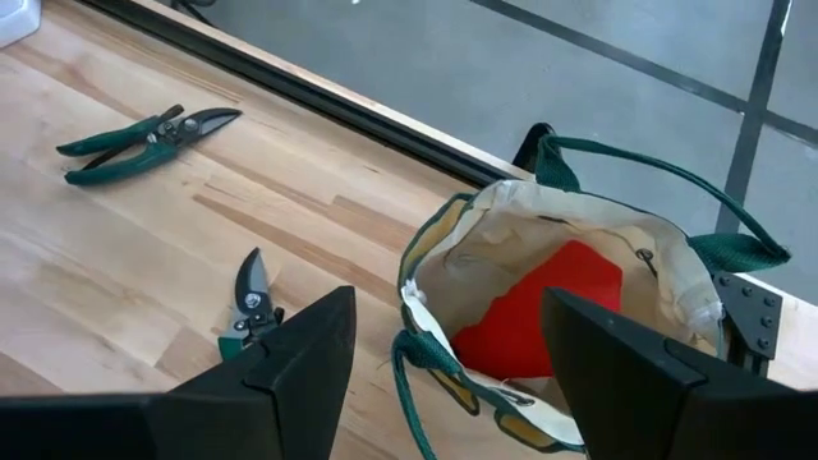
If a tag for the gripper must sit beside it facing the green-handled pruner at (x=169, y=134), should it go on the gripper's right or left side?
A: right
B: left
B
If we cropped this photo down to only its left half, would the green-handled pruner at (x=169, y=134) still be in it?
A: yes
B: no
A
